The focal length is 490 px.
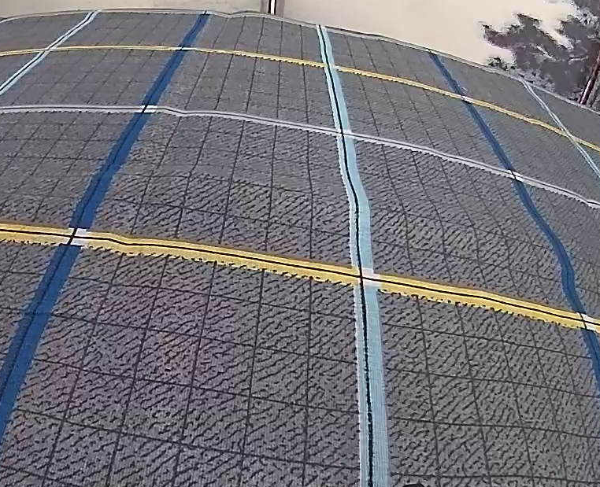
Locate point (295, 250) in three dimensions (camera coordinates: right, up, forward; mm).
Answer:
(-2, -2, 172)

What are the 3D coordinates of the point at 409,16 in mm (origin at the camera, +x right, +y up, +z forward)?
(174, 336, 650)

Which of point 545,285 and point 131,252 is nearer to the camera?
point 131,252

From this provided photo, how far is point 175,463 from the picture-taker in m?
0.105

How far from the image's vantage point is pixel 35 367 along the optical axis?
0.384ft

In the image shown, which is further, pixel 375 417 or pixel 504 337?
pixel 504 337

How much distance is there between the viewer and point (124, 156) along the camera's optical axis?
0.663ft

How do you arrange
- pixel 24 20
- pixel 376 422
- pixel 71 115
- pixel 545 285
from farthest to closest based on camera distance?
pixel 24 20 → pixel 71 115 → pixel 545 285 → pixel 376 422

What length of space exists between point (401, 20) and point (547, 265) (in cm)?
56.6

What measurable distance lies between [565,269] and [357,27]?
0.583 metres

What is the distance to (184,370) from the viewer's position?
0.127 metres

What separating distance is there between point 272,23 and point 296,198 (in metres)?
0.275

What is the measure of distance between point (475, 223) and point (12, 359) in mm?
192

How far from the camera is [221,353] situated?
0.437 feet

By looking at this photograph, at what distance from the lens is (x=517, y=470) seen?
12.3 cm

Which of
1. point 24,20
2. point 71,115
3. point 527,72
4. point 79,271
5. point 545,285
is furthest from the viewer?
point 527,72

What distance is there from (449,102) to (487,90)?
8.0cm

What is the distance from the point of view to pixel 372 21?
67.0 centimetres

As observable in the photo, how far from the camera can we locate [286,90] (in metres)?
0.283

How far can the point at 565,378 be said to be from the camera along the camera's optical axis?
0.504ft

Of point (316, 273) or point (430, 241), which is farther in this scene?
point (430, 241)

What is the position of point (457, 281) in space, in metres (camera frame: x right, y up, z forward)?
(0.060, -0.012, 0.178)
